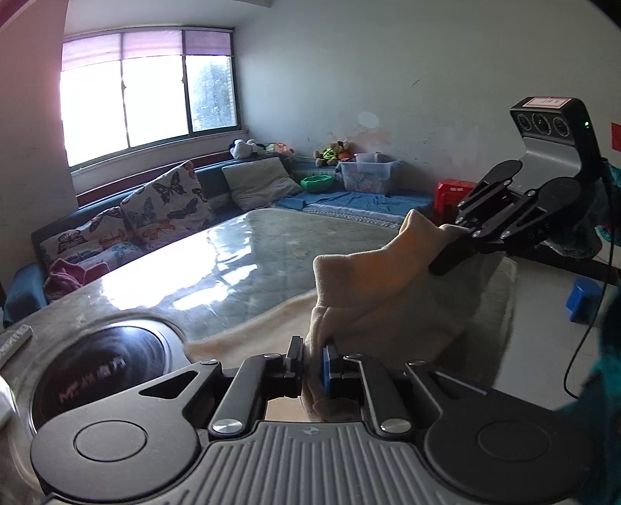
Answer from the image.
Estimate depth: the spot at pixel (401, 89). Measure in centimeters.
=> 182.4
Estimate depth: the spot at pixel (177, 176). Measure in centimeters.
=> 178.9
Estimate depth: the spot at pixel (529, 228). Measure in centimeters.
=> 17.0
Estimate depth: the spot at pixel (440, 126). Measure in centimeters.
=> 177.9
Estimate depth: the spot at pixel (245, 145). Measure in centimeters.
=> 232.8
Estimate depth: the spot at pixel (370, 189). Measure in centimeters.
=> 211.1
